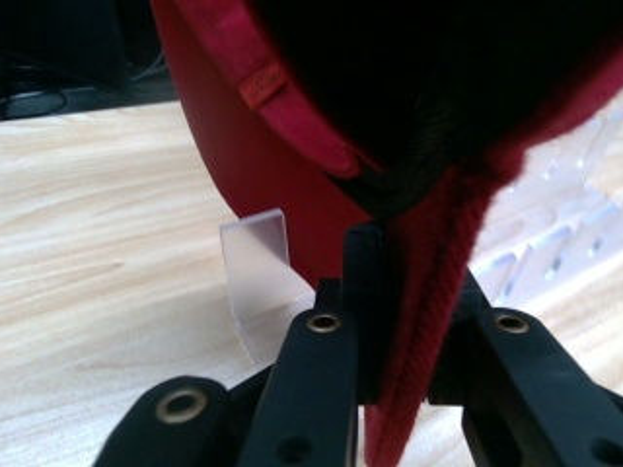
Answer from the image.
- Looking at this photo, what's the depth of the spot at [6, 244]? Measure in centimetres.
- Around 24.9 cm
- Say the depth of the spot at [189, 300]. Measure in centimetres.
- Around 22.7 cm
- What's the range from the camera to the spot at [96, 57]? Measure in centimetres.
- Around 132.8 cm
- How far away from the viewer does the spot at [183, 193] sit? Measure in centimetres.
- Around 28.8 cm
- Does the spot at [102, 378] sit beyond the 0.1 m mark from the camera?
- Yes
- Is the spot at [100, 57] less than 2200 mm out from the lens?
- Yes
